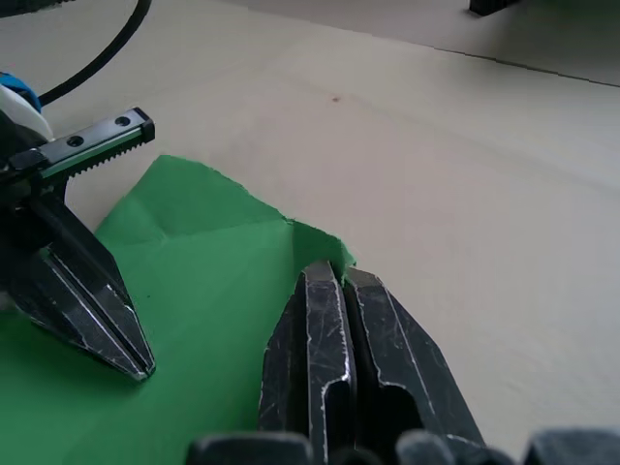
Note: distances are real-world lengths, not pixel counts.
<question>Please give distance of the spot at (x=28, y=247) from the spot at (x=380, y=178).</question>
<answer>132 mm</answer>
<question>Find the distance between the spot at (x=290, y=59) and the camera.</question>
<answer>238 mm</answer>
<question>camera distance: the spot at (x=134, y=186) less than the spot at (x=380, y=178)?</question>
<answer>No</answer>
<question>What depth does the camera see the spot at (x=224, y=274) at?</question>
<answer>132 mm</answer>
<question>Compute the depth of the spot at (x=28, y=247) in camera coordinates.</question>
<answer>124 mm</answer>
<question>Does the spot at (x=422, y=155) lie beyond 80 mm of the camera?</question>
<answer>Yes</answer>
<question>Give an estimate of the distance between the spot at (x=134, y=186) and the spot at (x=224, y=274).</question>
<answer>89 mm</answer>
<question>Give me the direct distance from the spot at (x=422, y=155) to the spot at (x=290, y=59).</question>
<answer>120 mm</answer>
